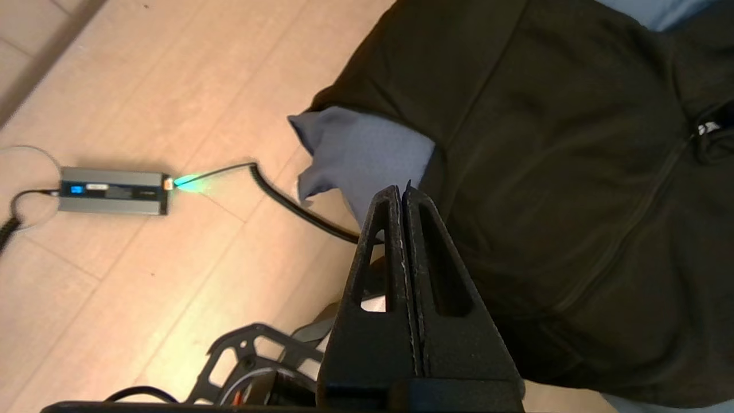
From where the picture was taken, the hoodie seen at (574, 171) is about 43.6cm away.
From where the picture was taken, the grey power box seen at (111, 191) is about 87.4cm away.
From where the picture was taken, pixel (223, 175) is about 96.0cm away.
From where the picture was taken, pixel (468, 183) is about 42.9cm away.
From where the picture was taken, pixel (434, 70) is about 42.1cm away.
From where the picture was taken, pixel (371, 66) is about 44.2cm away.
